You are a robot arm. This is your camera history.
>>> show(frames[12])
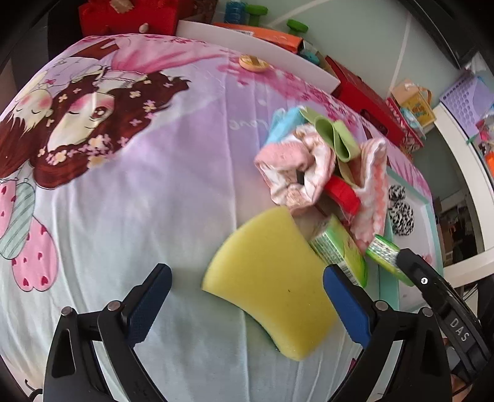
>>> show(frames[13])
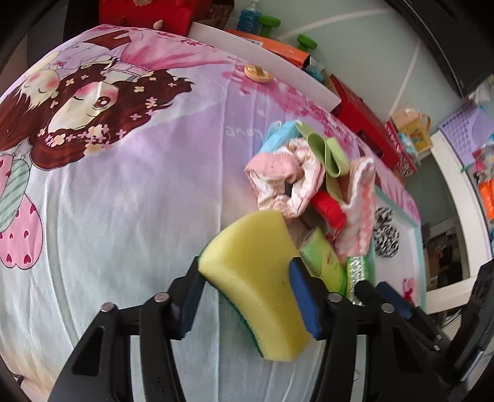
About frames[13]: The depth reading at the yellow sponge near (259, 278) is ten centimetres.
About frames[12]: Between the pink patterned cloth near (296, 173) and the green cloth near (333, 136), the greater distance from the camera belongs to the pink patterned cloth.
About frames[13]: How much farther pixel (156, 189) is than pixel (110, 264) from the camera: three centimetres.
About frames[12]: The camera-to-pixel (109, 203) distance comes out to eleven centimetres.
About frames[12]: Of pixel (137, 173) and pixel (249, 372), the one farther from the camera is pixel (137, 173).
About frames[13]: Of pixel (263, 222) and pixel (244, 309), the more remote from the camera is pixel (263, 222).
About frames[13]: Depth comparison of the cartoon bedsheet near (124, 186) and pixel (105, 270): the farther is the cartoon bedsheet near (124, 186).
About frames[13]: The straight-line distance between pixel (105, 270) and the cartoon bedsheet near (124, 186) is six centimetres.
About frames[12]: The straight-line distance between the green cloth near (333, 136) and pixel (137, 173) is fifteen centimetres.
